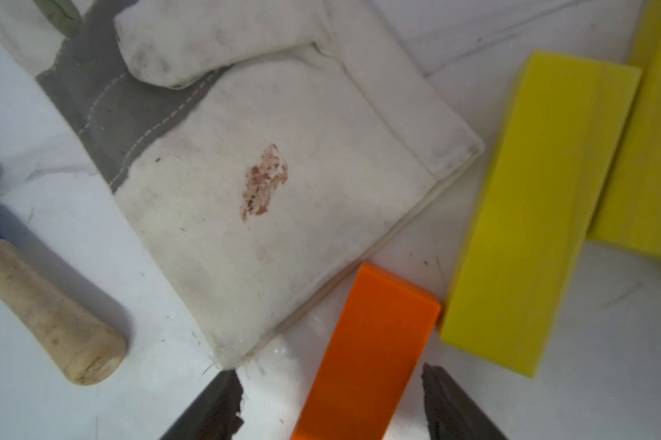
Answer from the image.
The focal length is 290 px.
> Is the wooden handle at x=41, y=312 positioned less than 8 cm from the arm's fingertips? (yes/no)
no
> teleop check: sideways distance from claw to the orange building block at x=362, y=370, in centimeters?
right: 1
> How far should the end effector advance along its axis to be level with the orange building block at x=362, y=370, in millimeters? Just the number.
8
